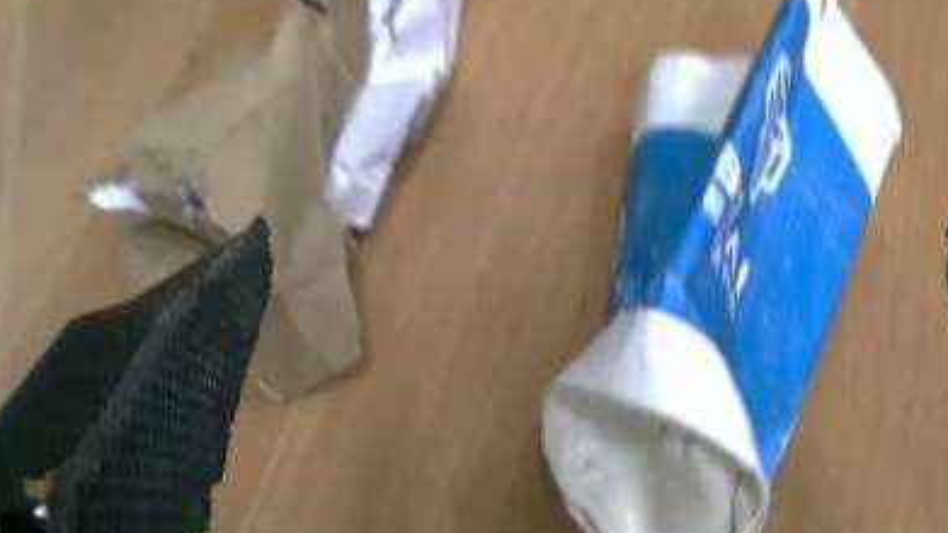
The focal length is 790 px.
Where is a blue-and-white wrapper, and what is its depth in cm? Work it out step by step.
Position in the image: (760, 156)
Opposite edges: (622, 220), (840, 295)
Apparent span = √((840 - 622)² + (295 - 220)²) = 231 px
Real span ≈ 6.3 cm
Depth = focal length × real span / apparent span = 790 × 6.3 / 231 = 21.5 cm
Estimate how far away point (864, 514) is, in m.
0.21
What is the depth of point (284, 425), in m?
0.27
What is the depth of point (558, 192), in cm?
27.8
